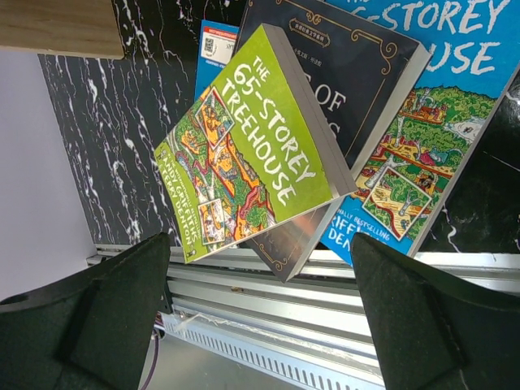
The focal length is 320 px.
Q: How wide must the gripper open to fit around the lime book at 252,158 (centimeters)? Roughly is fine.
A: Somewhere near 13 centimeters.
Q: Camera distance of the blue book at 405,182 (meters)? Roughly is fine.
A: Depth: 0.22 meters.
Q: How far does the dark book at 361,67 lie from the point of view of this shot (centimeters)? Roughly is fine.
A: Roughly 19 centimeters.
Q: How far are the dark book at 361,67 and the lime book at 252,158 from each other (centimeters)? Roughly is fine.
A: ~10 centimeters
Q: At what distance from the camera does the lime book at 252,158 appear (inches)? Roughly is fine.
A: 10 inches or so.
